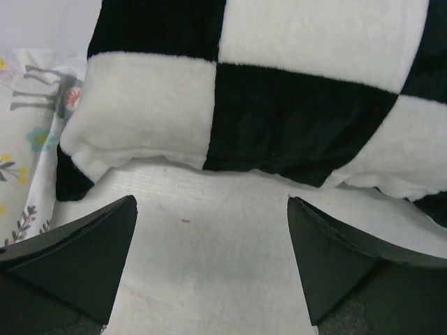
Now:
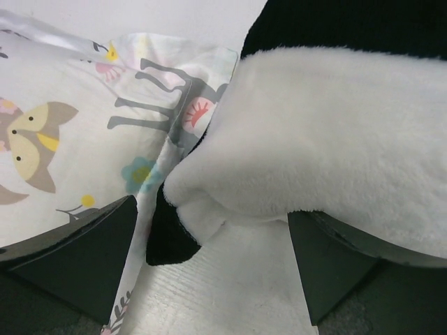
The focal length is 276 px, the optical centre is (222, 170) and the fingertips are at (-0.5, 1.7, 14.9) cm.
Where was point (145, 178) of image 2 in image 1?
[44, 141]
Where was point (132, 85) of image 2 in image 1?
[22, 82]
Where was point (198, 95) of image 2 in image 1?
[72, 86]
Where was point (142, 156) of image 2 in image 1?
[39, 127]
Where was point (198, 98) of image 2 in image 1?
[72, 88]
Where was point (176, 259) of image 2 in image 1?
[78, 194]
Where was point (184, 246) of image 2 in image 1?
[81, 182]
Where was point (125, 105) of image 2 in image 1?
[20, 95]
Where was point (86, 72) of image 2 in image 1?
out of view
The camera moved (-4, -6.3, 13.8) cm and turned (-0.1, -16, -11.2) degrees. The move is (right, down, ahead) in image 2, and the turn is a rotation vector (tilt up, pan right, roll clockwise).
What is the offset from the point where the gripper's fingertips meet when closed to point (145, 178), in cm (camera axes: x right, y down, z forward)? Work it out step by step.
Same point in image 1: (44, 141)
Lens distortion: small
Corrected for the turn = (44, 141) rotated by (0.1, 16, 11.2) degrees = (146, 121)
Parallax in y = 121 - 178 = -57 px
Pixels from centre = 121 - 170 = -49 px
Depth = (focal length * move down - pixels from centre * move ahead) / parallax = (276 * (-6.3) - (-49) * 13.8) / (-57) = (-1738.8 - (-676.2)) / (-57) = -1062.6 / (-57) = 18.6 cm
Right of the camera = (x - centre x) * depth / focal length = (145 - 222) * 18.6 / 276 = -5.2 cm
Down from the camera = (y - centre y) * depth / focal length = (178 - 170) * 18.6 / 276 = 0.5 cm
From the fingertips = (right, down, depth) - fingertips = (-5.2, 0.5, 18.6) - (-0.5, 1.7, 14.9) = (-4.7, -1.2, 3.7) cm
Between the fingers? no
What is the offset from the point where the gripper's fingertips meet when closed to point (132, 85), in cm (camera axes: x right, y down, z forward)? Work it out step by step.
Same point in image 1: (22, 82)
Lens distortion: small, but the parallax is too slight for a reliable depth
Depth by eye ~ 17.8 cm
Right of the camera = (x - centre x) * depth / focal length = (132 - 222) * 17.8 / 276 = -5.8 cm
Down from the camera = (y - centre y) * depth / focal length = (85 - 170) * 17.8 / 276 = -5.5 cm
From the fingertips = (right, down, depth) - fingertips = (-5.8, -5.5, 17.8) - (-0.5, 1.7, 14.9) = (-5.3, -7.2, 2.9) cm
Between the fingers? no
